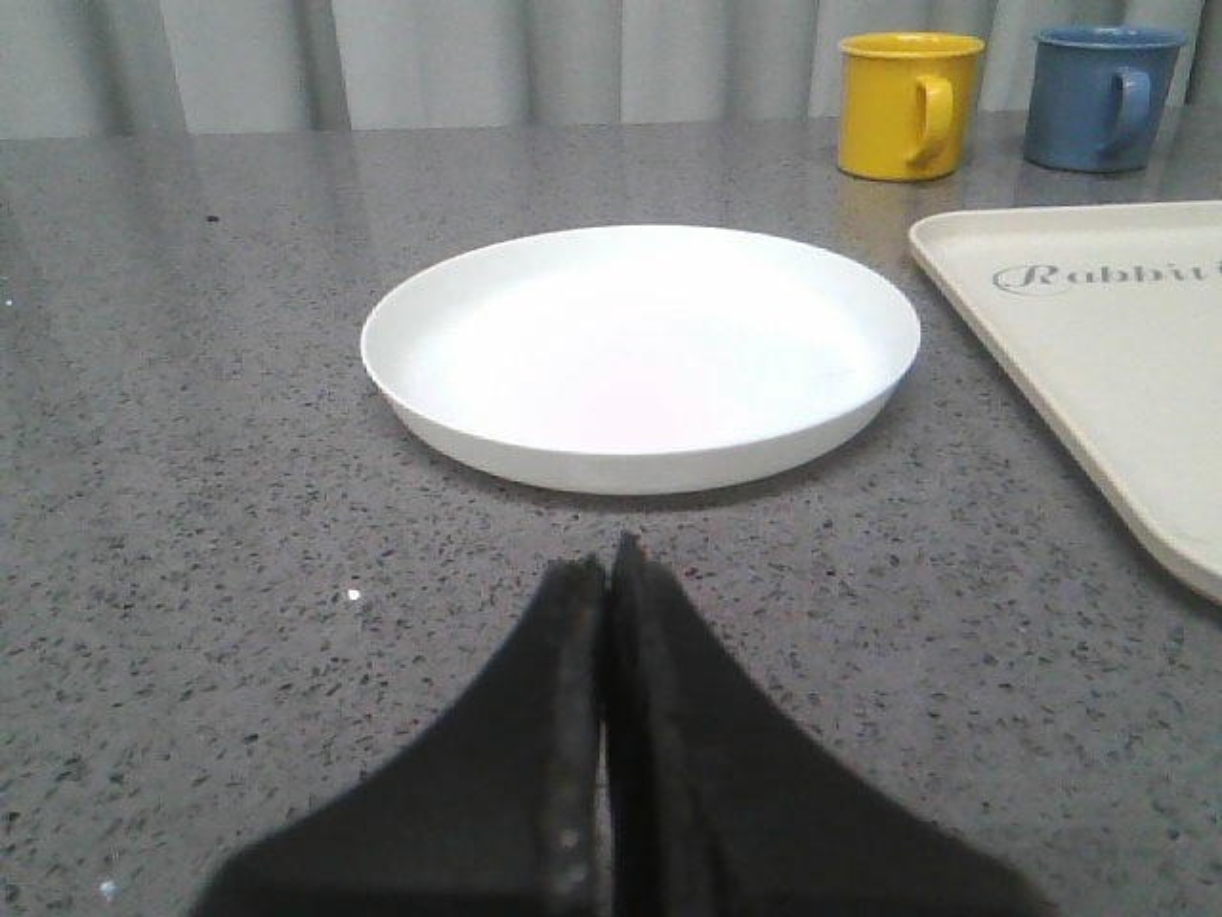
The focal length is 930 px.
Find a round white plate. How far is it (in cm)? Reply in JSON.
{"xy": [608, 358], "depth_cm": 33.7}
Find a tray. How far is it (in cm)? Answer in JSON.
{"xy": [1093, 300], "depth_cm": 36.1}
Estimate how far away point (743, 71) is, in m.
0.694
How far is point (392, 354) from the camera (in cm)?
32.1
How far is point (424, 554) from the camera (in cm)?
23.9
